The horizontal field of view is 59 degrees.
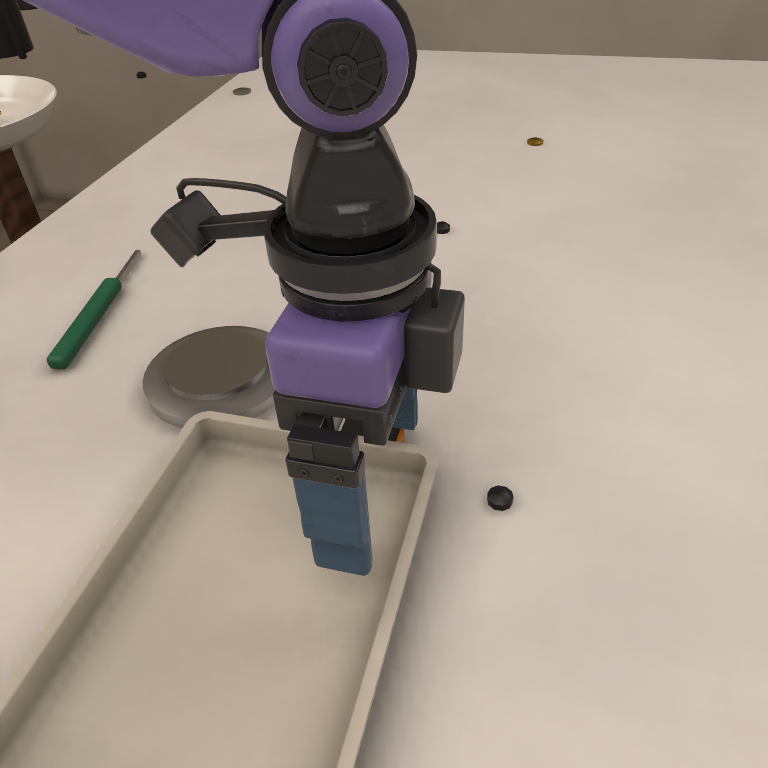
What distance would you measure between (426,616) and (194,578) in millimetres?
130

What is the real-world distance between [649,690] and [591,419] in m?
0.187

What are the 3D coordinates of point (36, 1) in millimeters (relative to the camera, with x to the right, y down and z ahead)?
(-100, -110, 195)

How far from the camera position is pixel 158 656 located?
13.45 inches

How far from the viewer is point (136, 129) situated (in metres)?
2.315

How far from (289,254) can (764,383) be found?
38.8 centimetres

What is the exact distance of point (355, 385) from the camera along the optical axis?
264 mm

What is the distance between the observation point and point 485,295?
584 millimetres

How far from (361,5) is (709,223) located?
568mm

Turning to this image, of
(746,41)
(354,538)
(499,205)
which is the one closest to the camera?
(354,538)

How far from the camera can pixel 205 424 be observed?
0.444 meters

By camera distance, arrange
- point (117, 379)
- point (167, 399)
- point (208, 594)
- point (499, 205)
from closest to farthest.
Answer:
point (208, 594)
point (167, 399)
point (117, 379)
point (499, 205)

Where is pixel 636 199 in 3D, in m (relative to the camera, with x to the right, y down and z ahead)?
(0.265, -0.194, 0.709)

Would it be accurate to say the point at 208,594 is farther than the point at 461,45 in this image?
No

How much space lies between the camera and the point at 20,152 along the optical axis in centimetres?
247.5

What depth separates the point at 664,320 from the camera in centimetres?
54.6

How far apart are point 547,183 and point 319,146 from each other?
22.52 inches

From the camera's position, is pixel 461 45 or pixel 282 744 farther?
pixel 461 45

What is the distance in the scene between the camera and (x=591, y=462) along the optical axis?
0.434 m

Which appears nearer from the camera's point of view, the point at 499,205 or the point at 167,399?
the point at 167,399

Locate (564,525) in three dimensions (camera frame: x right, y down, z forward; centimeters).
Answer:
(10.6, 8.3, 39.8)

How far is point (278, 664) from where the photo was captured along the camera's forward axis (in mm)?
336

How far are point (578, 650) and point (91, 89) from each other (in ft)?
8.106
